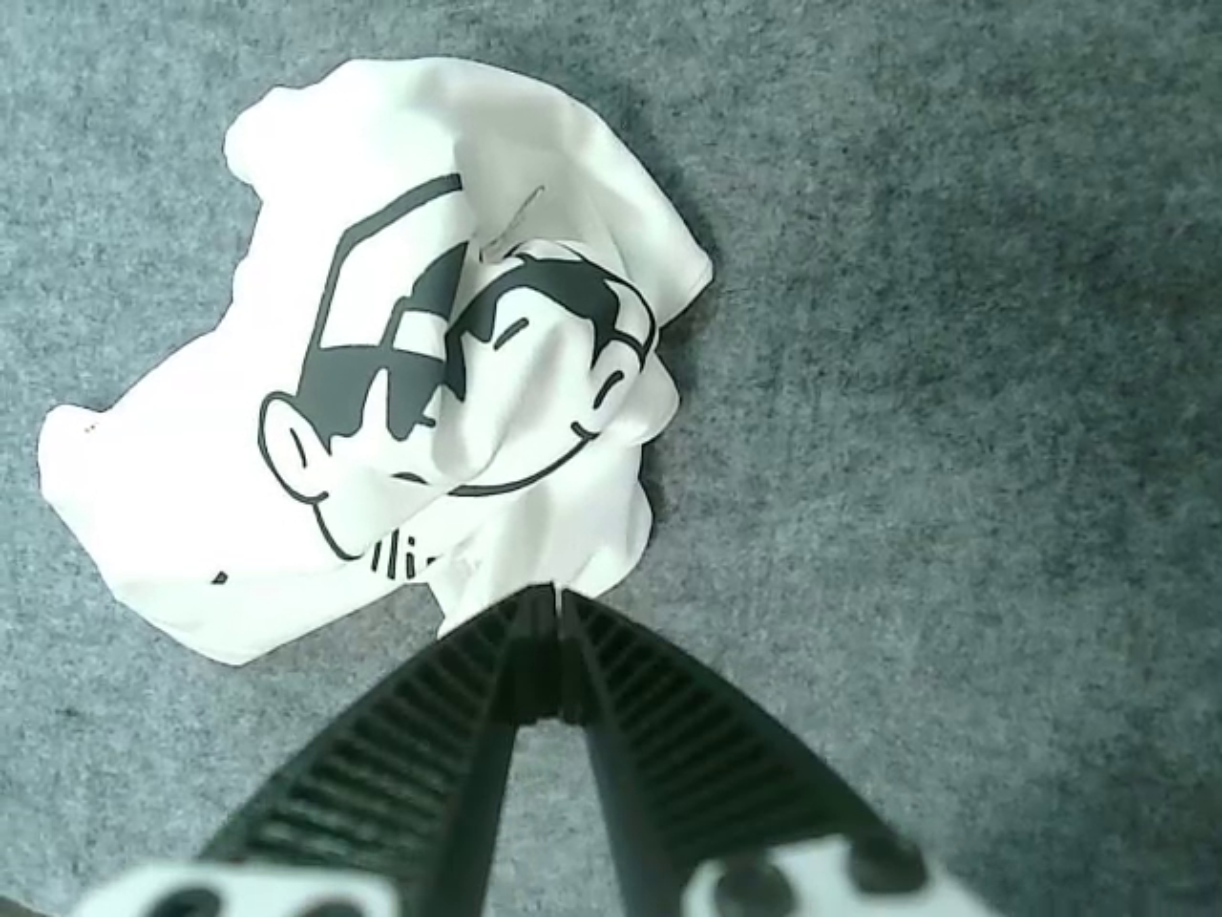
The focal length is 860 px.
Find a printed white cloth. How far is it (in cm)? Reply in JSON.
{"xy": [422, 400], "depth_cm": 17.8}
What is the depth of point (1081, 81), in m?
0.230
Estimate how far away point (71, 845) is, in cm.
30.8
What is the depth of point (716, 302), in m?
0.251
